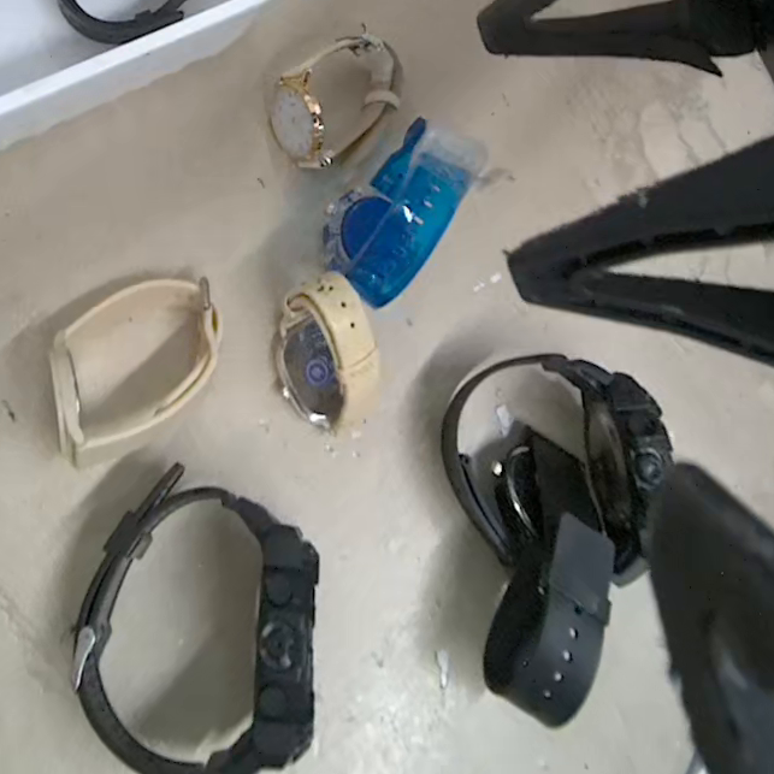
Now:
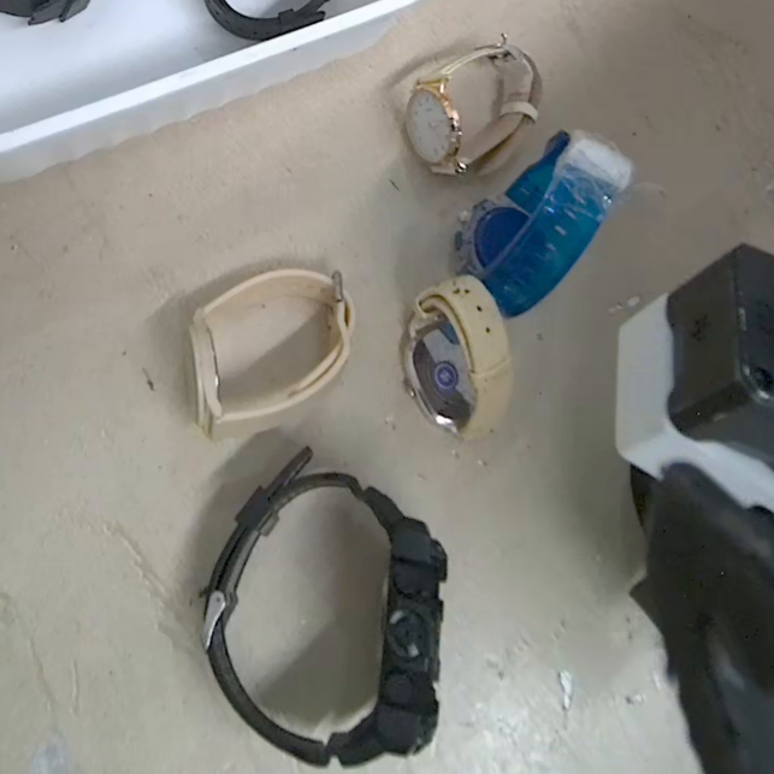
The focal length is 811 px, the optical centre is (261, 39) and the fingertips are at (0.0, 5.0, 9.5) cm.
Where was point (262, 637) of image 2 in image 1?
[139, 664]
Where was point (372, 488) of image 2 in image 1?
[243, 497]
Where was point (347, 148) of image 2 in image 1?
[211, 149]
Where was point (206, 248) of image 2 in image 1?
[67, 266]
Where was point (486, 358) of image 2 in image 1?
[352, 352]
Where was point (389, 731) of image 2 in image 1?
[266, 745]
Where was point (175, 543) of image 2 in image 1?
[42, 581]
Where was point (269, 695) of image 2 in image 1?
[147, 723]
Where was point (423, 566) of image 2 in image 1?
[294, 572]
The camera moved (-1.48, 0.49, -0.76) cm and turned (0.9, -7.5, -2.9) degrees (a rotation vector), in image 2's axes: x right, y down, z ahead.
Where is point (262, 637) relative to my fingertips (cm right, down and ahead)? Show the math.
Match in image 1: (139, 664)
Lens distortion: small
With the camera's turn undone = (139, 664) rotated by (-0.9, 7.5, 2.9) degrees = (214, 672)
Disparity in x = 214 − 262 = -48 px
Pixels from centre = 214 − 261 = -47 px
Depth = (focal length × move right − pixels from centre × move ahead) ÷ disparity = (811 × (-1.48) − (-47) × (-0.76)) ÷ (-48) = (-1200.28 − 35.72) ÷ (-48) = -1236 ÷ (-48) = 25.8 cm
Right of the camera ≈ 0.1 cm
Down from the camera ≈ 17.9 cm
Offset = (right, down, depth) − fingertips = (0.1, 17.9, 25.8) − (0.0, 5.0, 9.5) = (0.1, 12.9, 16.3) cm
Is that point where the fingertips would close? no
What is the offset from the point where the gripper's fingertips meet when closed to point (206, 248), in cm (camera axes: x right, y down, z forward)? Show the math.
Match in image 1: (67, 266)
Lens distortion: small
With the camera's turn undone = (67, 266) rotated by (-0.9, 7.5, 2.9) degrees = (165, 267)
Disparity in x = 165 − 206 = -41 px
Pixels from centre = 165 − 261 = -96 px
Depth = (focal length × move right − pixels from centre × move ahead) ÷ disparity = (811 × (-1.48) − (-96) × (-0.76)) ÷ (-41) = (-1200.28 − 72.96) ÷ (-41) = -1273.24 ÷ (-41) = 31.1 cm
Right of the camera ≈ -2.1 cm
Down from the camera ≈ 7.5 cm
Offset = (right, down, depth) − fingertips = (-2.1, 7.5, 31.1) − (0.0, 5.0, 9.5) = (-2.1, 2.5, 21.6) cm
Is that point where the fingertips would close? no
